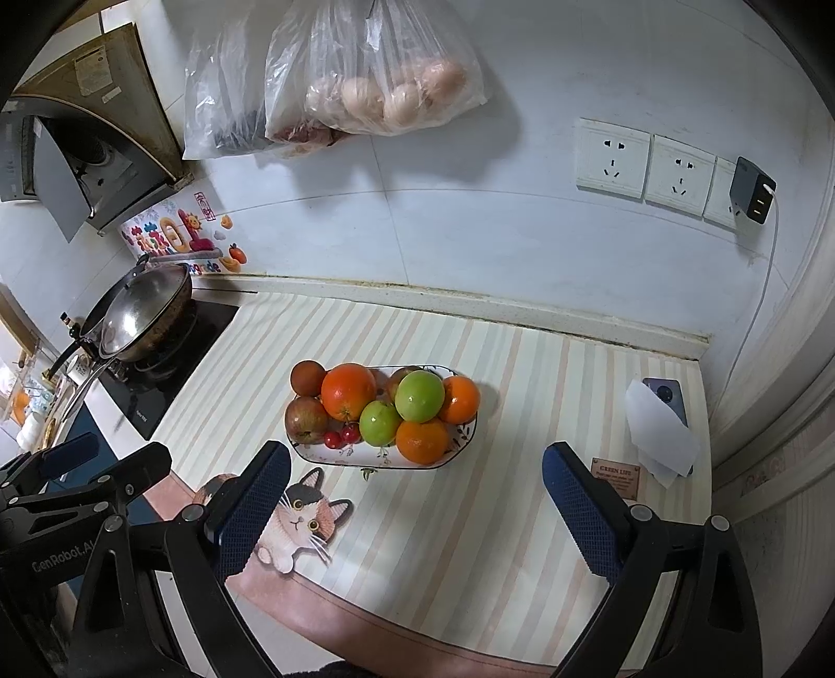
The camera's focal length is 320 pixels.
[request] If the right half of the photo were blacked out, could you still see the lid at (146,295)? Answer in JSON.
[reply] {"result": "yes"}
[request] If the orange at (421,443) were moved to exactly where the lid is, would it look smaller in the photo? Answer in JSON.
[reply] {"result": "yes"}
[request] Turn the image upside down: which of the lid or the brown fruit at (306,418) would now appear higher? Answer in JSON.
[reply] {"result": "the brown fruit"}
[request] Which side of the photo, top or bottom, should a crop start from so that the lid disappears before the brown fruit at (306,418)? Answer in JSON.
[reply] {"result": "top"}
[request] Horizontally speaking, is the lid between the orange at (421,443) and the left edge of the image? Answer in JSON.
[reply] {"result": "yes"}
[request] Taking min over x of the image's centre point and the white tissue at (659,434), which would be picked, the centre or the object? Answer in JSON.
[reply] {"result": "the centre"}
